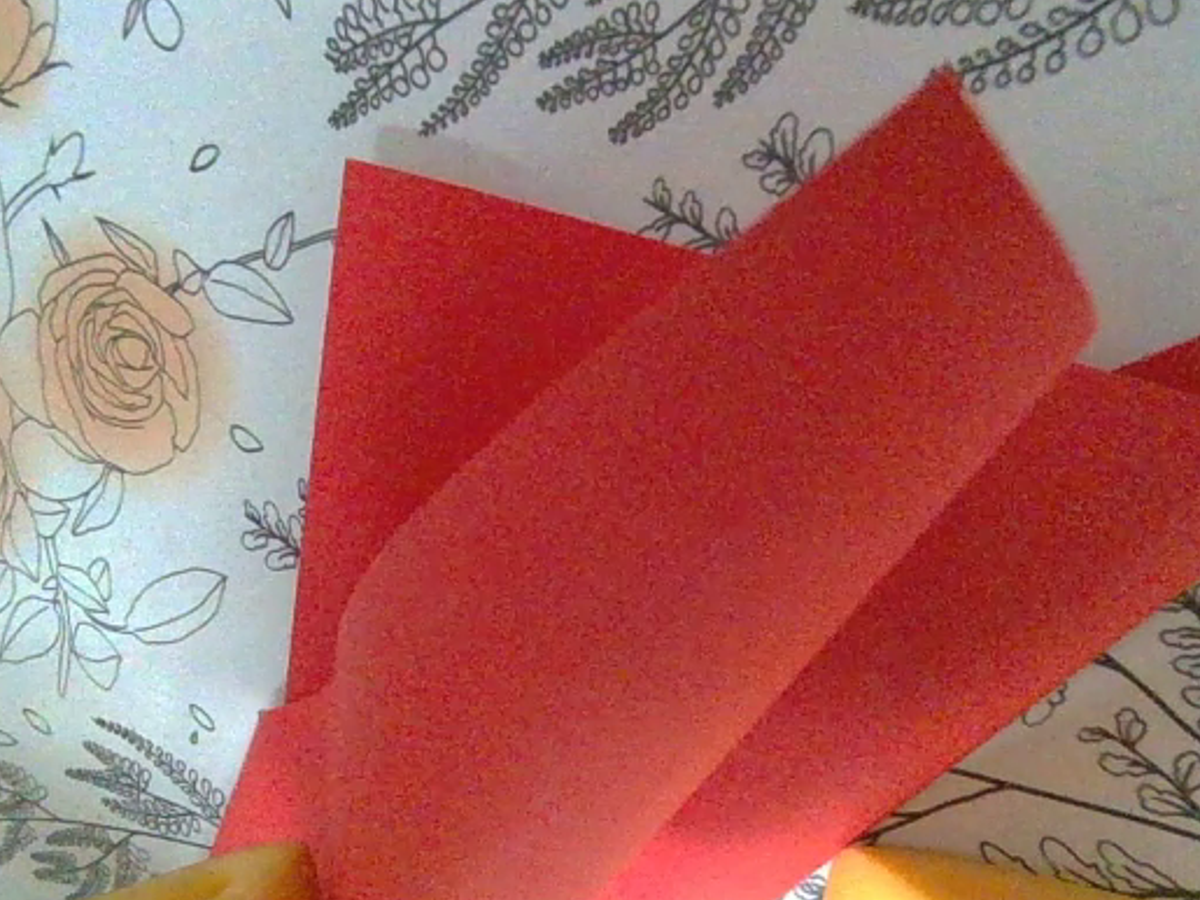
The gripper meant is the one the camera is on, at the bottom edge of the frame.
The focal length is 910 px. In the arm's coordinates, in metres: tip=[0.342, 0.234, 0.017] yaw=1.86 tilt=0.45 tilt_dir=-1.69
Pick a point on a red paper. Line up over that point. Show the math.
Red paper: pixel (600, 677)
Where the gripper would land: (589, 884)
Error right in the picture ≈ 0.005 m
Error up in the picture ≈ 0.027 m
Picture right, in the arm's axes = (cos(yaw), sin(yaw)) = (cos(1.86), sin(1.86)) = (-0.285, 0.958)
Picture up, in the arm's axes = (-sin(yaw), cos(yaw)) = (-0.958, -0.285)
Move = error right × picture right + error up × picture up = 0.005 × (-0.285, 0.958) + 0.027 × (-0.958, -0.285) = (-0.027, -0.003) m
New position = tip + move = (0.342, 0.234) + (-0.027, -0.003) = (0.315, 0.231) m
Distance to move = √((-0.027)² + (-0.003)²) = 0.027 m
Already lined up (within 0.02 m)? 0.027 ≥ 0.02, so no
